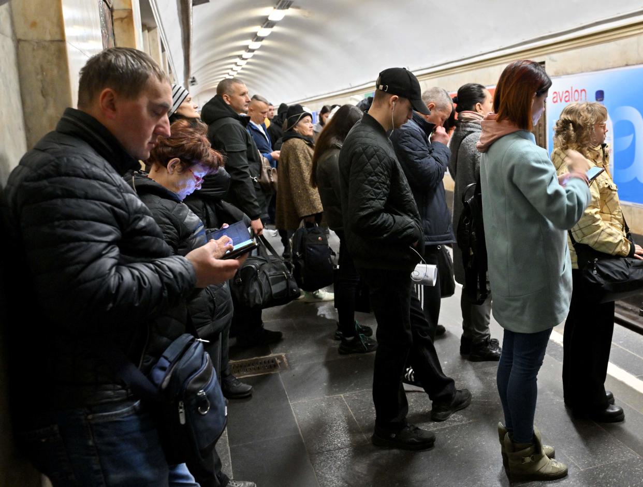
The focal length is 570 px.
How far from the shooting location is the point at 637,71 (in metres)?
6.48

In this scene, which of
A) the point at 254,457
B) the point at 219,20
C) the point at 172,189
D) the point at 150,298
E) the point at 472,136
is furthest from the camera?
the point at 219,20

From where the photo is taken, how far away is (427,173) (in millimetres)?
3553

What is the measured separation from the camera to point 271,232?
9.73 meters

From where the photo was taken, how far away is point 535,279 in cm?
247

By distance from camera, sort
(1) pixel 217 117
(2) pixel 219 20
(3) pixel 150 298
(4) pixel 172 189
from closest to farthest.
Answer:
(3) pixel 150 298, (4) pixel 172 189, (1) pixel 217 117, (2) pixel 219 20

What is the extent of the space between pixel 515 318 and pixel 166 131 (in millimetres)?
1721

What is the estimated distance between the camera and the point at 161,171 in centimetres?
255

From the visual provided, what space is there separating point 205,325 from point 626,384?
275cm

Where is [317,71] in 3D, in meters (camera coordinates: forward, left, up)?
(21.27, 0.16, 6.38)

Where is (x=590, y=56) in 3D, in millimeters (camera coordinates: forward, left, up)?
(7336, -3438, 2384)

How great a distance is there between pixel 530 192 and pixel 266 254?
2455 millimetres

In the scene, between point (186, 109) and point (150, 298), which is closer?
point (150, 298)

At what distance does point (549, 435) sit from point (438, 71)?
10.1 m

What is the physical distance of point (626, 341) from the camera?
4438 mm

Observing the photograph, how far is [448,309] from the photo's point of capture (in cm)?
539

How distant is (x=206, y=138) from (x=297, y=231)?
2.56 meters

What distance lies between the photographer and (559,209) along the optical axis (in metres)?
2.31

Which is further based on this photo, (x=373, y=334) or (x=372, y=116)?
(x=373, y=334)

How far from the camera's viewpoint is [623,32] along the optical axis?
22.1ft

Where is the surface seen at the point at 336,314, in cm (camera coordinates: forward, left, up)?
(549, -14, -68)

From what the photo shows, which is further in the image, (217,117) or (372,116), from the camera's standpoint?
(217,117)

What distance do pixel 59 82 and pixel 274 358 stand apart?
9.52 feet
